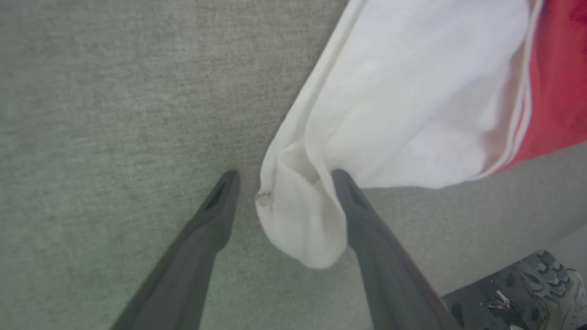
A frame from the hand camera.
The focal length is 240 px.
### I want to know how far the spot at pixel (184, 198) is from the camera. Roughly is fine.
0.10 m

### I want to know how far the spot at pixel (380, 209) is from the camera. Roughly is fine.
0.12 m

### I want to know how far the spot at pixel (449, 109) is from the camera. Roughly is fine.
0.12 m

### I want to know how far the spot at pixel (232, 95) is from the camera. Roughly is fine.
0.10 m

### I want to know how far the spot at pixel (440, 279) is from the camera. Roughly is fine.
0.14 m

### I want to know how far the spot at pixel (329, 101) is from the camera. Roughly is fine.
0.11 m

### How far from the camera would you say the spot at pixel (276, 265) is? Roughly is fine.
0.12 m

